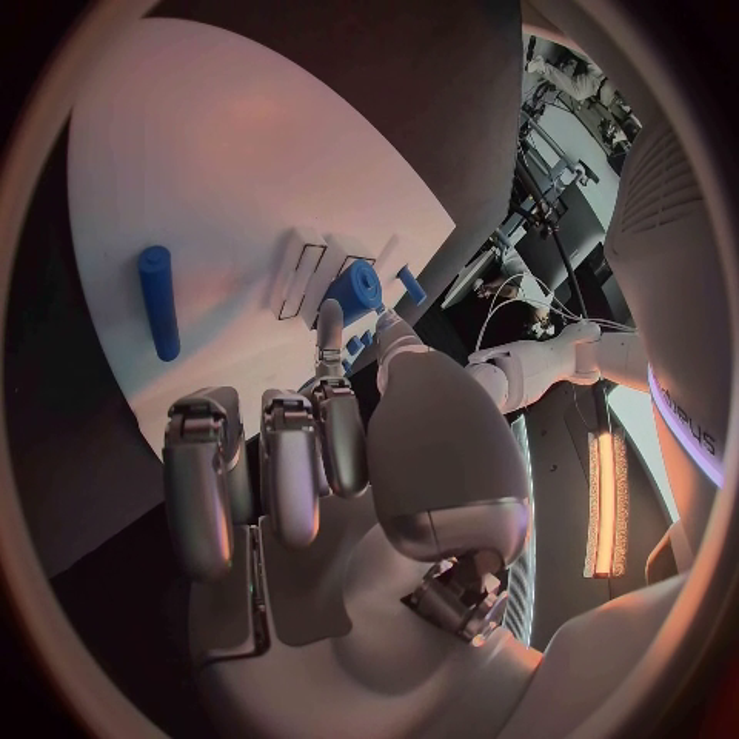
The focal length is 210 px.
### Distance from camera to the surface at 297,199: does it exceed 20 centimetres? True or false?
False

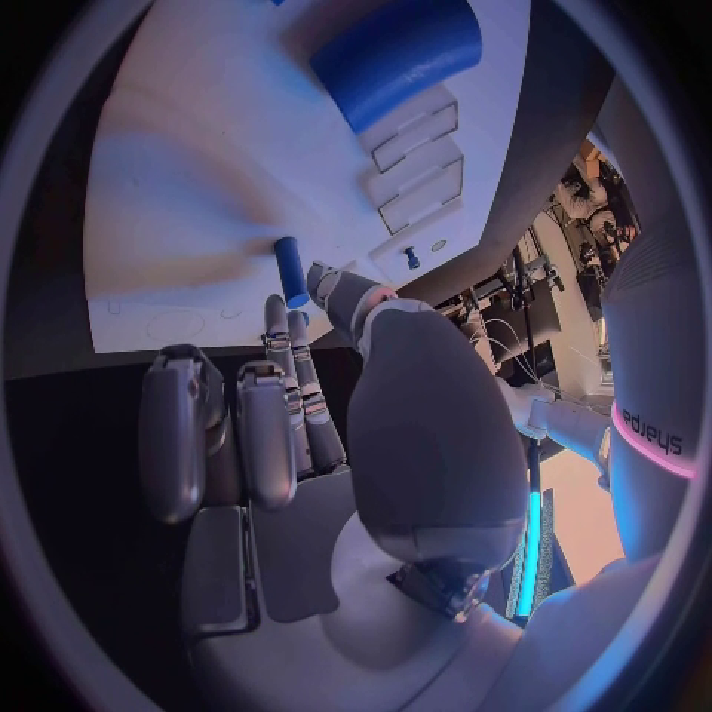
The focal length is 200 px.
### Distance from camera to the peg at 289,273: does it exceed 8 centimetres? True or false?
True

